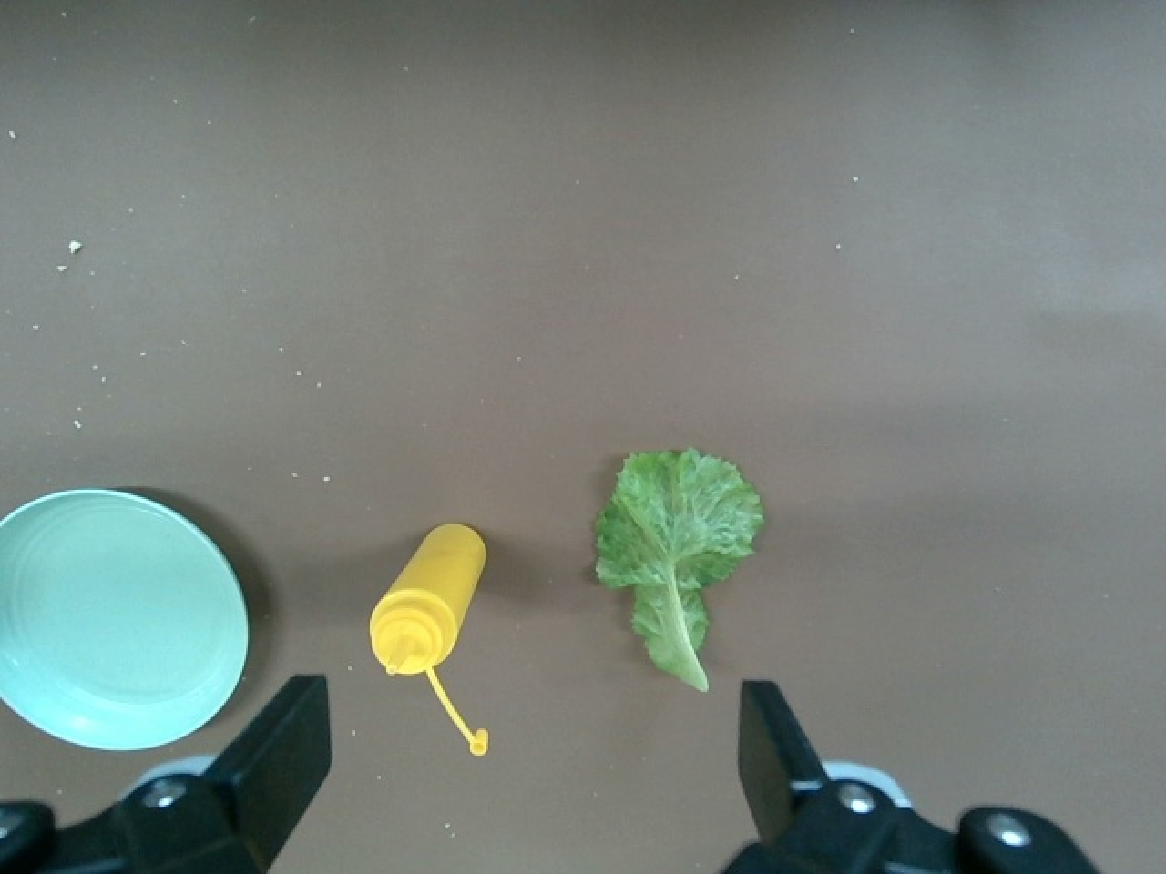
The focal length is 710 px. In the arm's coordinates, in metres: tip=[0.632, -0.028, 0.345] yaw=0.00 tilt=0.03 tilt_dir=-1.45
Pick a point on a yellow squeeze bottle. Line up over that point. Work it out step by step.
Yellow squeeze bottle: at (414, 623)
Spot straight below the gripper: (566, 453)
Error right in the image ≈ -0.078 m
Error up in the image ≈ -0.065 m
Image right, in the arm's axes = (cos(yaw), sin(yaw)) = (cos(0.00), sin(0.00)) = (1.000, 0.000)
Image up, in the arm's axes = (-sin(yaw), cos(yaw)) = (0.000, 1.000)
Move = error right · image right + error up · image up = -0.078 · (1.000, 0.000) + (-0.065) · (0.000, 1.000) = (-0.078, -0.065) m
Goal = tip + move = (0.632, -0.028) + (-0.078, -0.065) = (0.554, -0.093) m
Distance to move = √((-0.078)² + (-0.065)²) = 0.102 m
Lined up already (within 0.02 m)? 0.102 ≥ 0.02, so no
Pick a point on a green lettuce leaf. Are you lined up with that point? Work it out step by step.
Green lettuce leaf: at (682, 518)
Spot straight below the gripper: (566, 453)
Error right in the image ≈ 0.081 m
Error up in the image ≈ -0.045 m
Image right, in the arm's axes = (cos(yaw), sin(yaw)) = (cos(0.00), sin(0.00)) = (1.000, 0.000)
Image up, in the arm's axes = (-sin(yaw), cos(yaw)) = (0.000, 1.000)
Move = error right · image right + error up · image up = 0.081 · (1.000, 0.000) + (-0.045) · (0.000, 1.000) = (0.081, -0.045) m
Goal = tip + move = (0.632, -0.028) + (0.081, -0.045) = (0.713, -0.073) m
Distance to move = √(0.081² + (-0.045)²) = 0.093 m
Lined up (within 0.02 m)? 0.093 ≥ 0.02, so no
